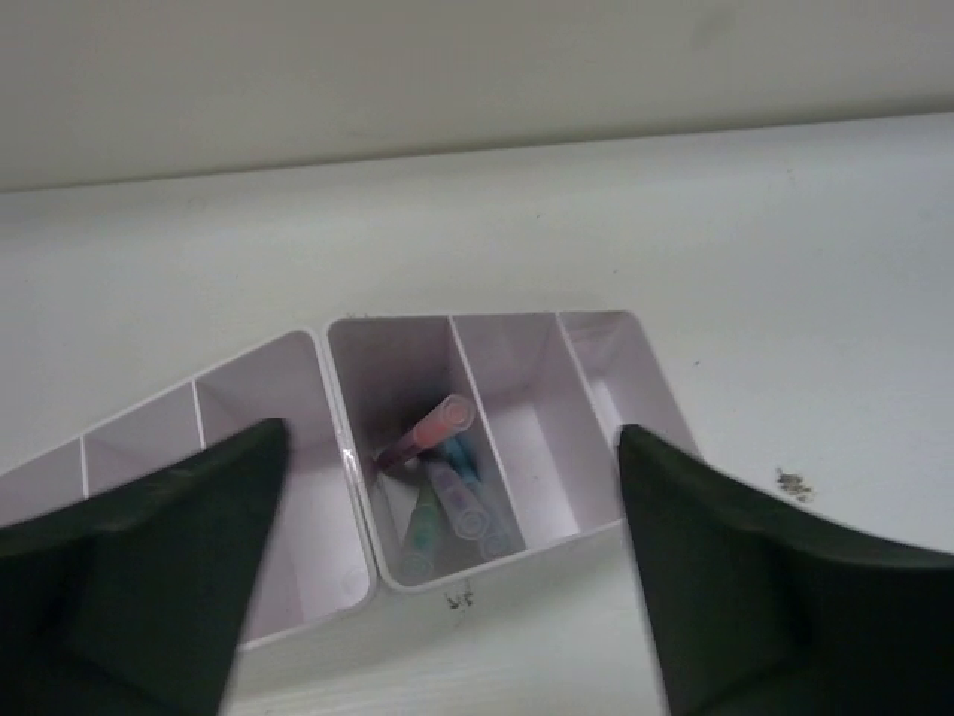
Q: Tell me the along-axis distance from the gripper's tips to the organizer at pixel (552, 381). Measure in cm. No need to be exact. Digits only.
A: 9
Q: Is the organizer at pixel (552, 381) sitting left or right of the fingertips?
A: right
